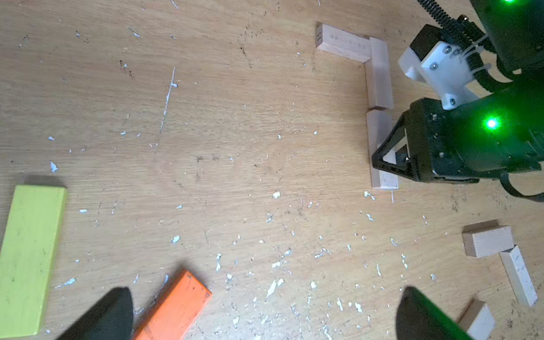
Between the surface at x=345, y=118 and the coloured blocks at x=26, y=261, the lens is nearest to the coloured blocks at x=26, y=261.
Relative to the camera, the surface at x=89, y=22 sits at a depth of 0.233 m.
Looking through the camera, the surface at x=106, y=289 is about 0.223 m away.
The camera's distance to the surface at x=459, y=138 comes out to 0.244 m.
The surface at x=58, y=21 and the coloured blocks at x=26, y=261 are 0.176 m apart.
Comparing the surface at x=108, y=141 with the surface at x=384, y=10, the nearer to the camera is the surface at x=108, y=141.
